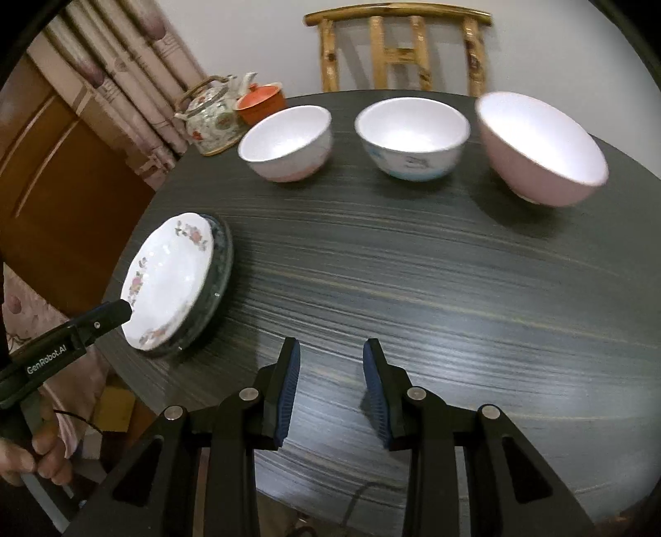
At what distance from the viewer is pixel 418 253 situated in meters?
0.216

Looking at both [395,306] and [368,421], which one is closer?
[368,421]

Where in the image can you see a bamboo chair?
[397,46]

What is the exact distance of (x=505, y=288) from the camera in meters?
0.180

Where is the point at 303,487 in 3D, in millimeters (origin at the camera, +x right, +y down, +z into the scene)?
(-22, 173, 158)

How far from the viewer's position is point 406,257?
0.217 m

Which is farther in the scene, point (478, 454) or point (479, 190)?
point (479, 190)

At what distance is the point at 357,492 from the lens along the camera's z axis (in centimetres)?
14.7

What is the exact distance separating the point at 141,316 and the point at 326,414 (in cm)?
24.6

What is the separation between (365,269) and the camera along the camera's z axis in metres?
0.224

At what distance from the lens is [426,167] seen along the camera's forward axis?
0.198 m

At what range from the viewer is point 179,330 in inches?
8.12

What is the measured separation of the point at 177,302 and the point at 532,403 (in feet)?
1.180

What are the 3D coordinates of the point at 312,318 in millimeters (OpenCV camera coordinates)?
(-15, 33, 218)

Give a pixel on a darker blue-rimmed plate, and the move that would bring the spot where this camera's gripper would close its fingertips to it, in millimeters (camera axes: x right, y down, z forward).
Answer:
(221, 264), offset (-107, -51, 104)

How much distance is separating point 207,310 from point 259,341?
0.188 feet

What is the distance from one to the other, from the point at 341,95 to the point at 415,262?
35.8 cm

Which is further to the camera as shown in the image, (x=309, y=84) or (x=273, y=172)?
(x=309, y=84)

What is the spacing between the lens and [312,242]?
0.823 ft
